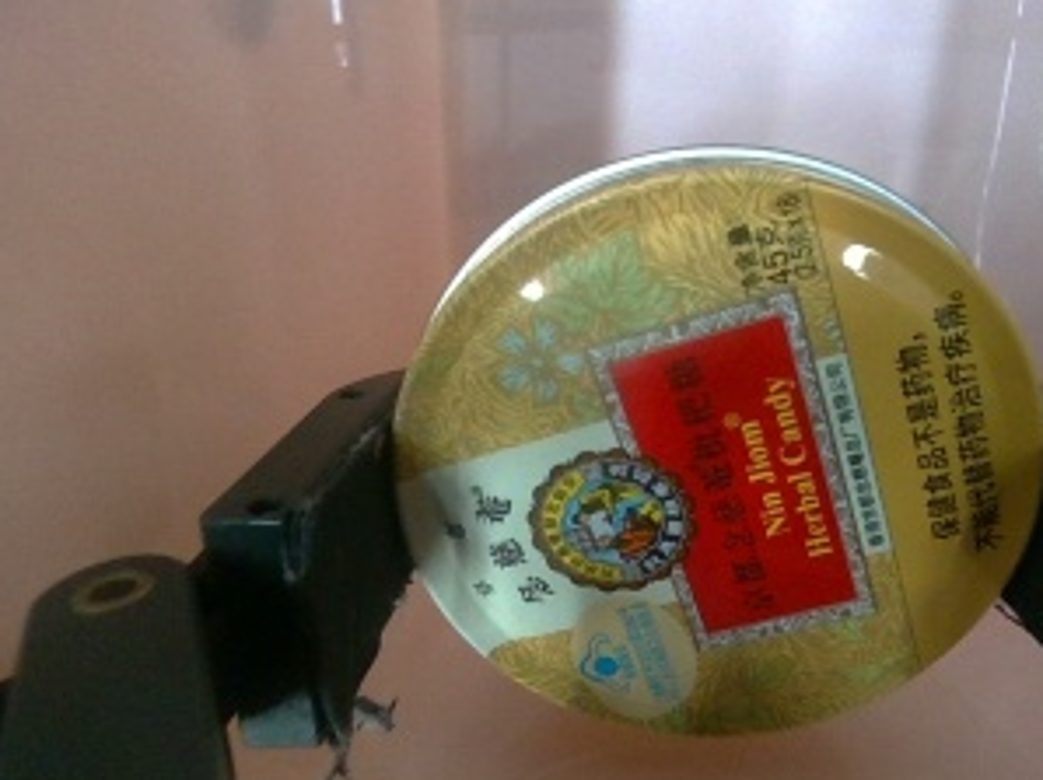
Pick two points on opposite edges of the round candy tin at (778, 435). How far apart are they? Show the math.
Physical span: about 6.5 cm
Opposite edges: (401, 464), (1040, 415)
Span in pixels = sqrt((1040 - 401)^2 + (464 - 415)^2) = 641 px
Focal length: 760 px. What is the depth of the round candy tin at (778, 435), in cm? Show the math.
Distance = focal length * physical span / span in pixels = 760 * 6.5 / 641 = 7.7 cm
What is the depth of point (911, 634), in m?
0.08
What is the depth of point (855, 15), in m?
0.14
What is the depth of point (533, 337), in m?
0.07
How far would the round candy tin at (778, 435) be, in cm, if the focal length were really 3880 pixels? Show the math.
Distance = focal length * physical span / span in pixels = 3880 * 6.5 / 641 = 39.3 cm
